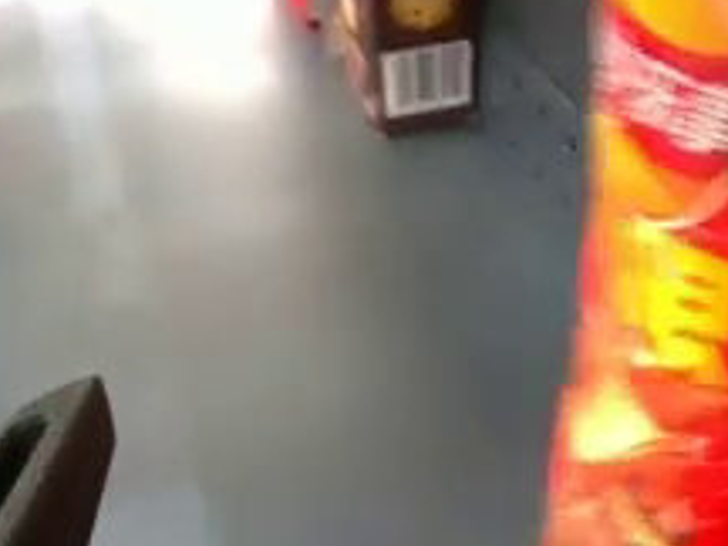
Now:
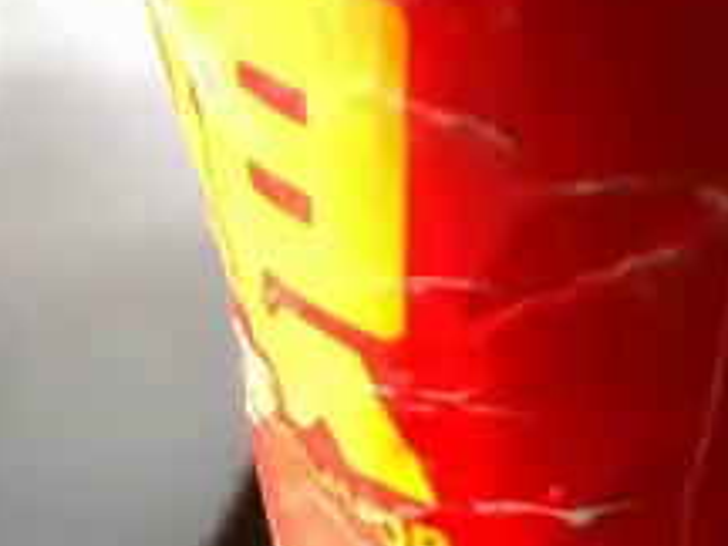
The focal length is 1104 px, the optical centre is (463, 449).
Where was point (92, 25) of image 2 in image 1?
[182, 70]
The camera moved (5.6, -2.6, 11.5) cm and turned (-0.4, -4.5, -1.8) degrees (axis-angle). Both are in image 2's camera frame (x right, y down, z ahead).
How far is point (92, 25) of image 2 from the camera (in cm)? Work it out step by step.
Match in image 1: (182, 70)
Lens distortion: small
Corrected for the turn = (182, 70) rotated by (0.4, 4.5, 1.8) degrees = (284, 60)
Parallax in x = 284 − 92 = 192 px
Pixels from centre = 284 − 463 = -179 px
Depth = (focal length × move right − pixels from centre × move ahead) / parallax = (1104 × 5.6 − (-179) × 11.5) / 192 = (6182.4 − (-2058.5)) / 192 = 8240.9 / 192 = 42.9 cm
